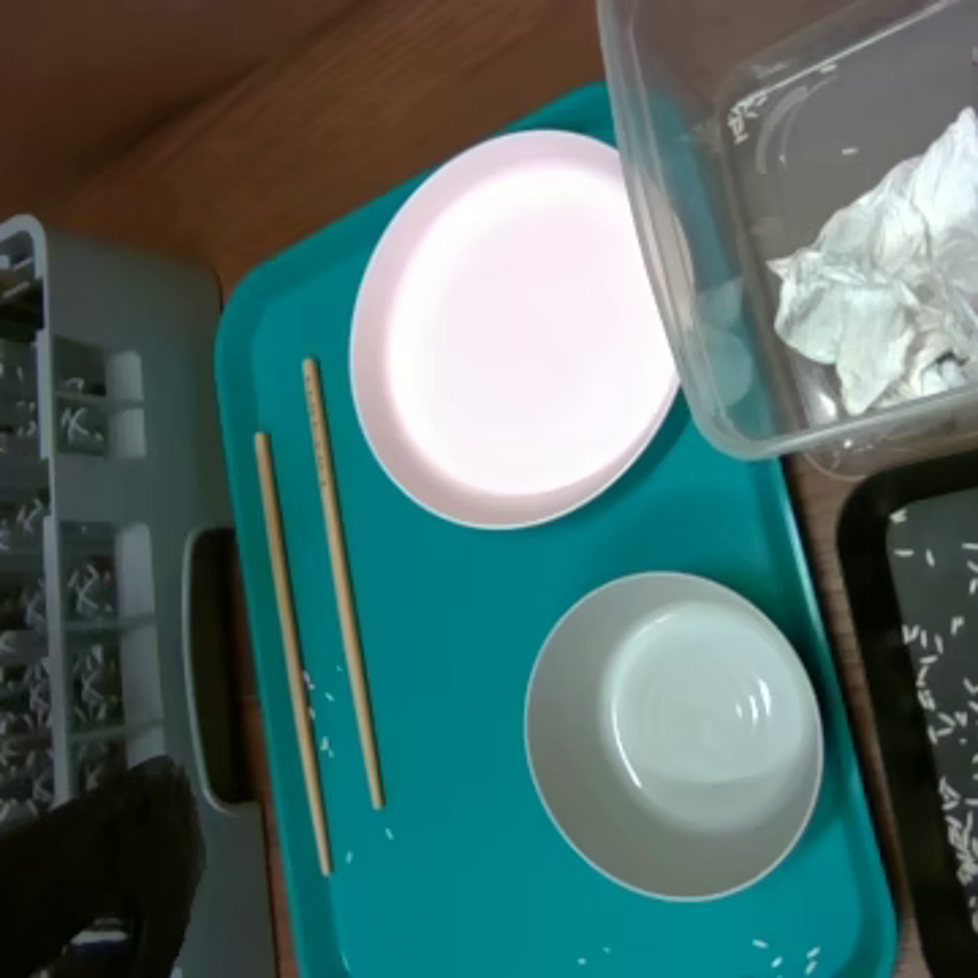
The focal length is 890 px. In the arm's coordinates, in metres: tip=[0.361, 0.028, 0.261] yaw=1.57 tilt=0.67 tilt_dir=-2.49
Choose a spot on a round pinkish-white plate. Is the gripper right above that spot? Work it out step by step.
Round pinkish-white plate: pixel (512, 362)
Where the gripper would land: (920, 636)
Error right in the image: about -0.184 m
Error up in the image: about 0.121 m
Image right, in the arm's axes = (cos(yaw), sin(yaw)) = (cos(1.57), sin(1.57)) = (0.001, 1.000)
Image up, in the arm's axes = (-sin(yaw), cos(yaw)) = (-1.000, 0.001)
Move = error right * image right + error up * image up = -0.184 * (0.001, 1.000) + 0.121 * (-1.000, 0.001) = (-0.121, -0.184) m
Goal = tip + move = (0.361, 0.028) + (-0.121, -0.184) = (0.240, -0.156) m
Length of the move = sqrt((-0.121)^2 + (-0.184)^2) = 0.220 m
Lined up (within 0.02 m)? 0.220 >= 0.02, so no
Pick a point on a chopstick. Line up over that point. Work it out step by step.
Chopstick: pixel (264, 457)
Where the gripper would land: (920, 636)
Error right in the image: about -0.348 m
Error up in the image: about 0.082 m
Image right, in the arm's axes = (cos(yaw), sin(yaw)) = (cos(1.57), sin(1.57)) = (0.001, 1.000)
Image up, in the arm's axes = (-sin(yaw), cos(yaw)) = (-1.000, 0.001)
Move = error right * image right + error up * image up = -0.348 * (0.001, 1.000) + 0.082 * (-1.000, 0.001) = (-0.082, -0.348) m
Goal = tip + move = (0.361, 0.028) + (-0.082, -0.348) = (0.279, -0.320) m
Length of the move = sqrt((-0.082)^2 + (-0.348)^2) = 0.358 m
Already lined up (within 0.02 m)? 0.358 >= 0.02, so no
